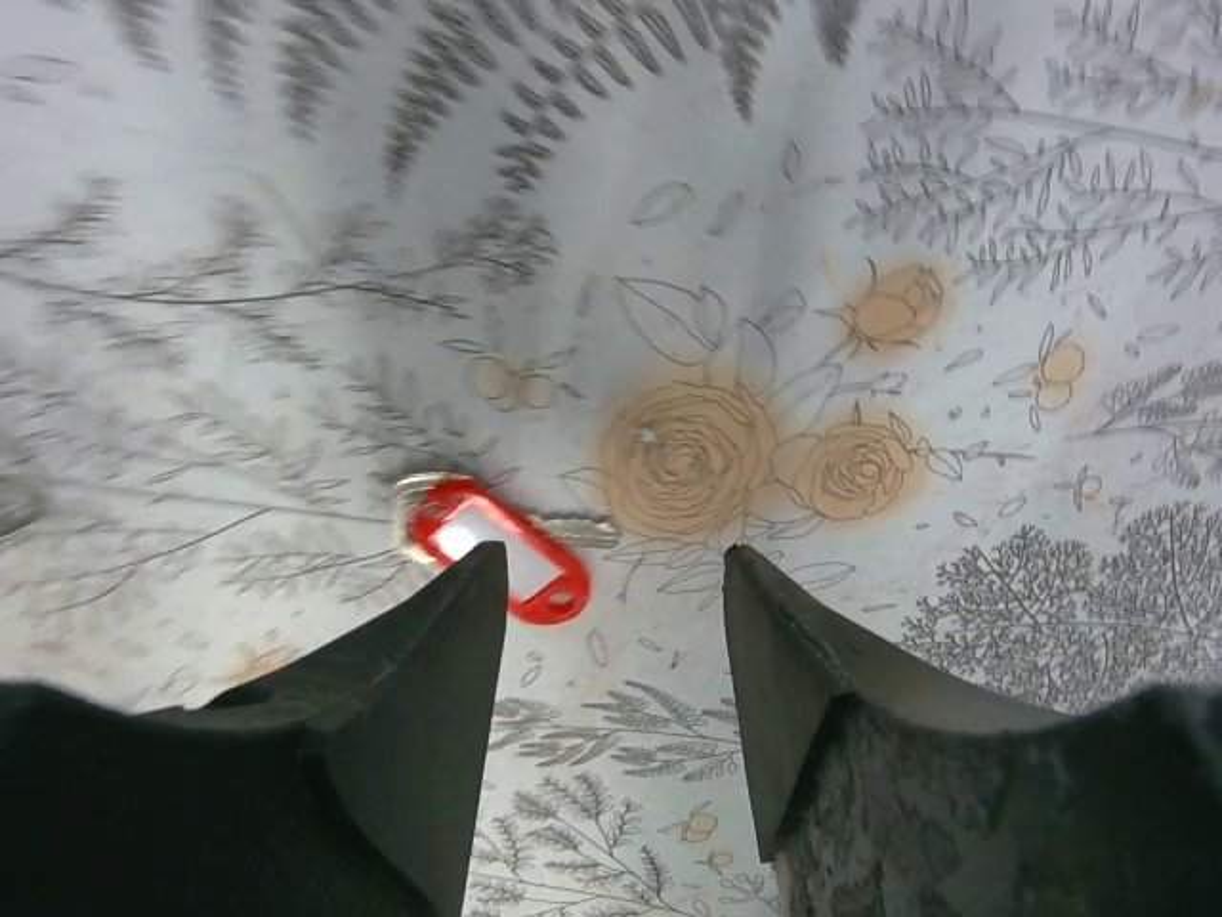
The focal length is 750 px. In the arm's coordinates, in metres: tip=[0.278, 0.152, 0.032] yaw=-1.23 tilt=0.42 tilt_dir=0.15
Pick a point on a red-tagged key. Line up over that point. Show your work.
Red-tagged key: pixel (455, 516)
Going straight down, the gripper lands at: (605, 495)
Offset right in the picture ≈ -0.034 m
Offset up in the picture ≈ -0.003 m
Picture right, in the arm's axes = (cos(yaw), sin(yaw)) = (cos(-1.23), sin(-1.23)) = (0.334, -0.942)
Picture up, in the arm's axes = (-sin(yaw), cos(yaw)) = (0.942, 0.334)
Move = offset right * picture right + offset up * picture up = -0.034 * (0.334, -0.942) + (-0.003) * (0.942, 0.334) = (-0.014, 0.031) m
Target = tip + move = (0.278, 0.152) + (-0.014, 0.031) = (0.264, 0.183) m
Length of the move = sqrt((-0.014)^2 + 0.031^2) = 0.034 m
Lined up before the move (within 0.02 m)? 0.034 >= 0.02, so no
